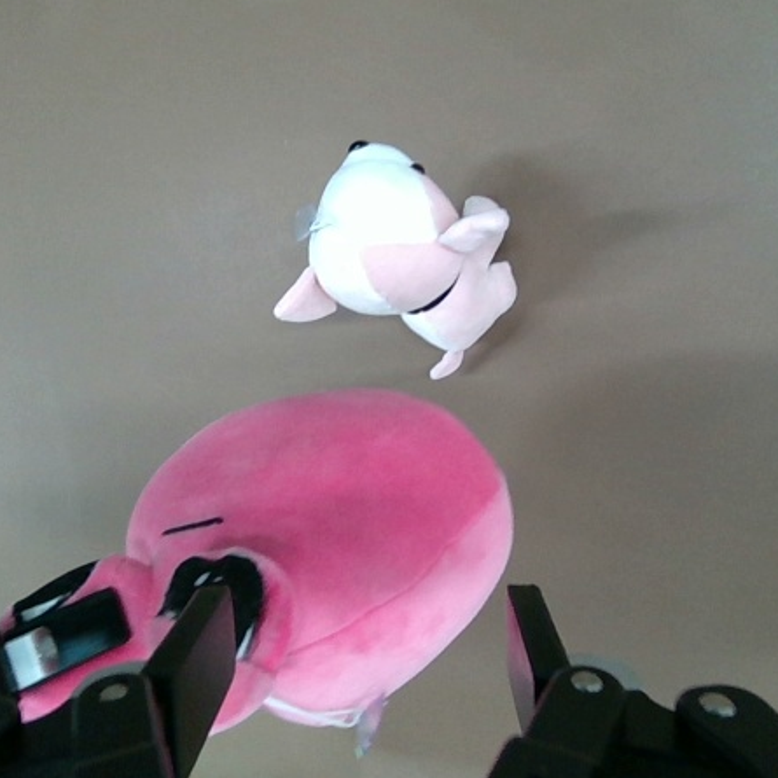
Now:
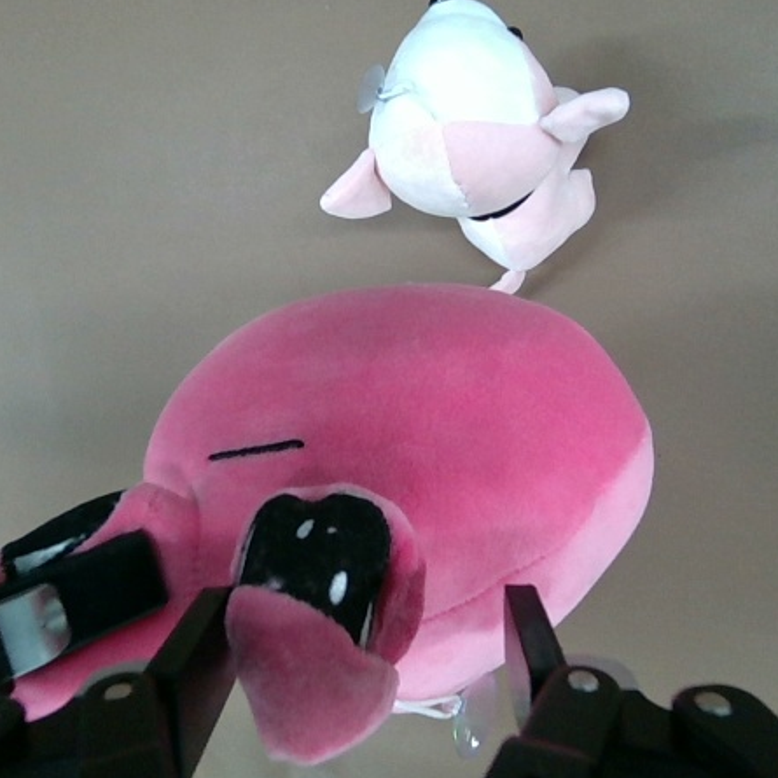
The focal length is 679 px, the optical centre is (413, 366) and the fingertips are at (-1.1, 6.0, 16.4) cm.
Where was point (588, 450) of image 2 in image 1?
[435, 514]
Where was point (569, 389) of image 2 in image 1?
[422, 469]
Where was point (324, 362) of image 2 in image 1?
[241, 460]
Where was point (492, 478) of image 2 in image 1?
[354, 539]
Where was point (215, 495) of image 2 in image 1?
[165, 560]
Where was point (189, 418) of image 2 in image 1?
[152, 505]
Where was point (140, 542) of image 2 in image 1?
[109, 597]
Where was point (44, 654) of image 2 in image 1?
[40, 673]
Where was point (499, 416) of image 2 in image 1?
[361, 494]
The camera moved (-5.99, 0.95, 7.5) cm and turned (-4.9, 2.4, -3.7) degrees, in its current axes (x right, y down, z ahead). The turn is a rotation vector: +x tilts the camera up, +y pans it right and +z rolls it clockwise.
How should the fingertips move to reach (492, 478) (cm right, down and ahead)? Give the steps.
In image 1: (354, 539)
Lens distortion: small
Without the rotation = (354, 539) rotated by (4.9, -2.4, 3.7) degrees = (317, 474)
Disparity in x = 317 - 492 = -175 px
Pixels from centre = 317 - 413 = -96 px
Depth = (focal length * move right - pixels from centre * move ahead) / disparity = (679 * (-5.99) - (-96) * 7.5) / (-175) = (-4067.21 - (-720)) / (-175) = -3347.21 / (-175) = 19.1 cm
Right of the camera = (x - centre x) * depth / focal length = (492 - 413) * 19.1 / 679 = 2.2 cm
Down from the camera = (y - centre y) * depth / focal length = (478 - 366) * 19.1 / 679 = 3.2 cm
From the fingertips = (right, down, depth) - fingertips = (2.2, 3.2, 19.1) - (-1.1, 6.0, 16.4) = (3.3, -2.8, 2.7) cm
Would closing now pinch that exact spot? no
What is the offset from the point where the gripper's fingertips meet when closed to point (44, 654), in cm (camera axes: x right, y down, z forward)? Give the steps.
In image 1: (40, 673)
Lens distortion: small
Without the rotation = (40, 673) rotated by (4.9, -2.4, 3.7) degrees = (-2, 587)
Disparity in y = 587 - 654 = -67 px
Pixels from centre = 587 - 366 = 221 px
Depth = (focal length * move down - pixels from centre * move ahead) / disparity = (679 * 0.95 - 221 * 7.5) / (-67) = (645.05 - 1657.5) / (-67) = -1012.45 / (-67) = 15.1 cm
Right of the camera = (x - centre x) * depth / focal length = (44 - 413) * 15.1 / 679 = -8.2 cm
Down from the camera = (y - centre y) * depth / focal length = (654 - 366) * 15.1 / 679 = 6.4 cm
From the fingertips = (right, down, depth) - fingertips = (-8.2, 6.4, 15.1) - (-1.1, 6.0, 16.4) = (-7.1, 0.4, -1.3) cm
Would closing now pinch that exact spot? no
